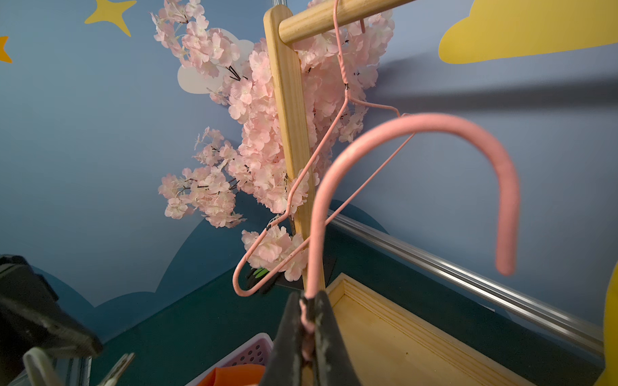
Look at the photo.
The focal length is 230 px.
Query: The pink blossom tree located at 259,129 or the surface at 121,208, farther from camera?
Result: surface at 121,208
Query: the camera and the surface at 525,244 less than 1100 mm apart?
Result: Yep
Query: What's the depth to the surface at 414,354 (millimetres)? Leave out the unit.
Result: 468
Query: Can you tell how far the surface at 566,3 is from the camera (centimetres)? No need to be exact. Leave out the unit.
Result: 30
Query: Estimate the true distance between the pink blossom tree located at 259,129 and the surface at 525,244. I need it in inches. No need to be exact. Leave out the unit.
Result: 21
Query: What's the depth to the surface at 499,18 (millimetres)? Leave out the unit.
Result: 357
